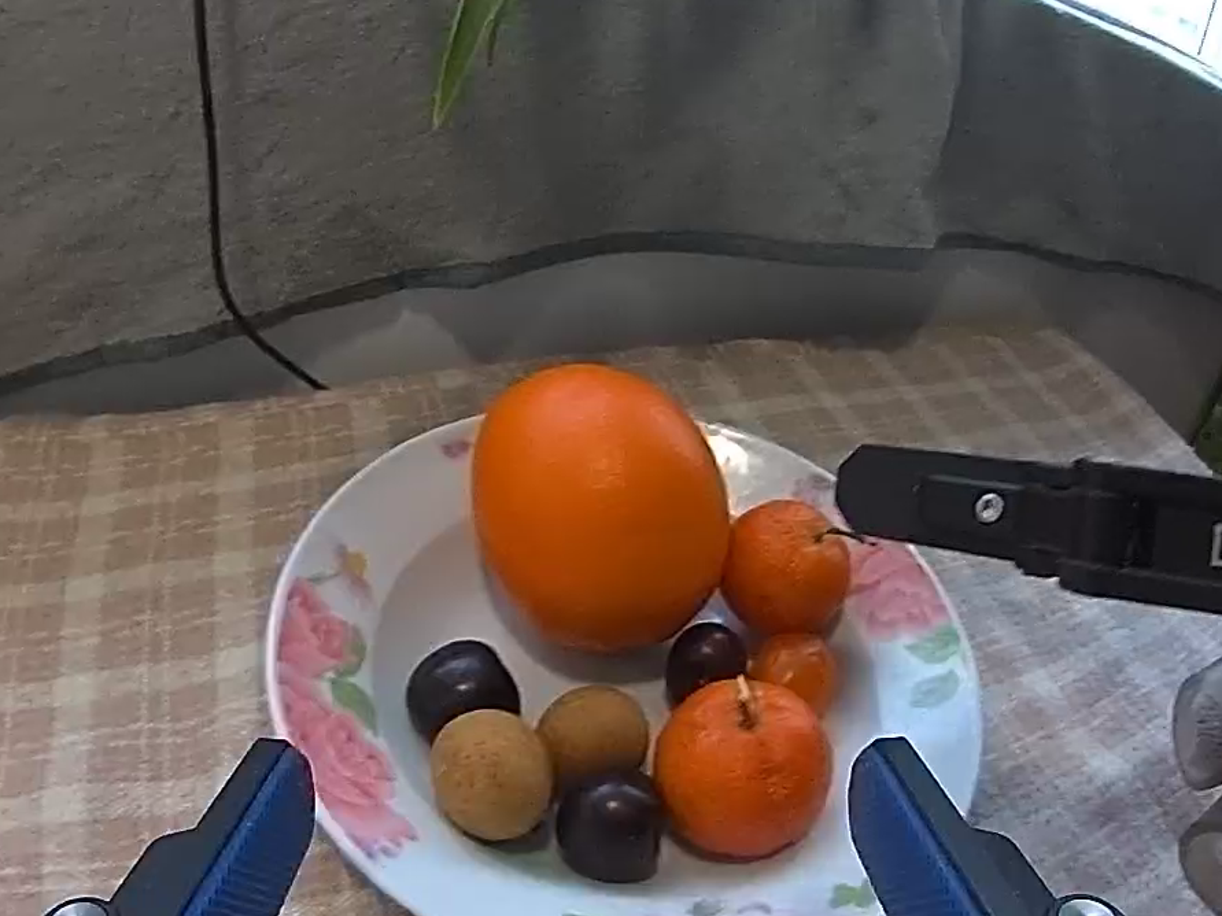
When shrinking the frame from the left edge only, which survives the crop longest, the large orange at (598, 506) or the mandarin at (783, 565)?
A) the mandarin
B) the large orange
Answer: A
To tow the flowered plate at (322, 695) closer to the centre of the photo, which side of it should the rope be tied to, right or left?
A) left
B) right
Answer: B
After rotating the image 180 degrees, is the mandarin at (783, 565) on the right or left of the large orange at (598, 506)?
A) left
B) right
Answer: A
